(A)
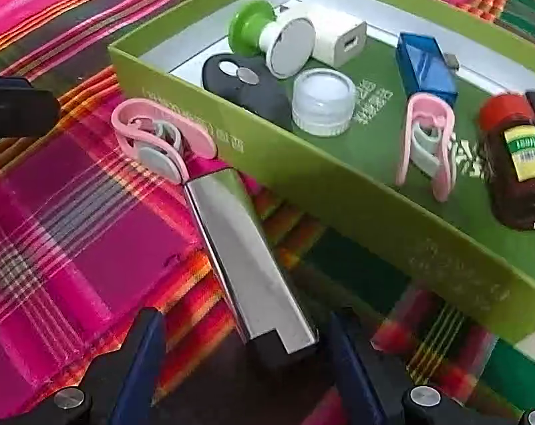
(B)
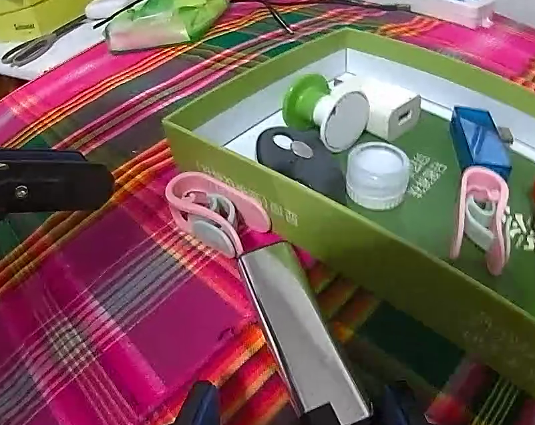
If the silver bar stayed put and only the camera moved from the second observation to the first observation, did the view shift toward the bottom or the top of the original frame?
The bottom
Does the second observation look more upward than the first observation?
Yes
